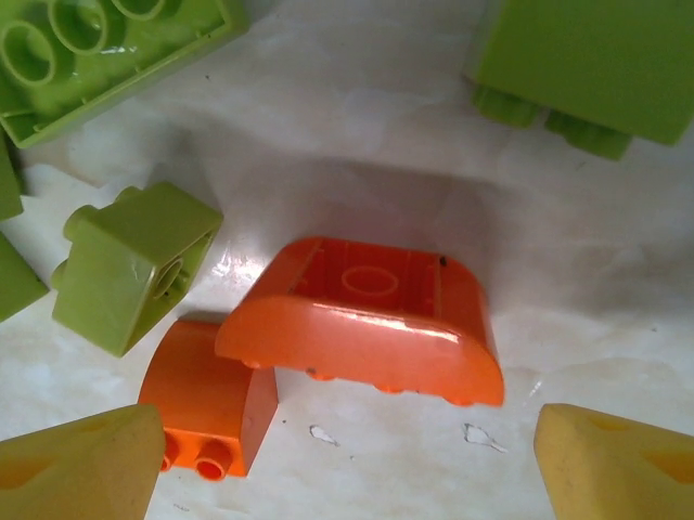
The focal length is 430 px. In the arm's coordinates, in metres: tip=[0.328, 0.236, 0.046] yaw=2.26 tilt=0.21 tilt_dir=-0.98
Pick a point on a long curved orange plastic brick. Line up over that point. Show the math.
Long curved orange plastic brick: pixel (363, 319)
Spot straight below the gripper: (373, 336)
Gap right in the picture ≈ 0.002 m
Gap up in the picture ≈ 0.026 m
Picture right, in the arm's axes = (cos(yaw), sin(yaw)) = (cos(2.26), sin(2.26)) = (-0.636, 0.772)
Picture up, in the arm's axes = (-sin(yaw), cos(yaw)) = (-0.772, -0.636)
Move = gap right · picture right + gap up · picture up = 0.002 · (-0.636, 0.772) + 0.026 · (-0.772, -0.636) = (-0.021, -0.015) m
Target = tip + move = (0.328, 0.236) + (-0.021, -0.015) = (0.307, 0.221) m
Length of the move = √((-0.021)² + (-0.015)²) = 0.026 m
Lined up already (within 0.02 m)? 0.026 ≥ 0.02, so no
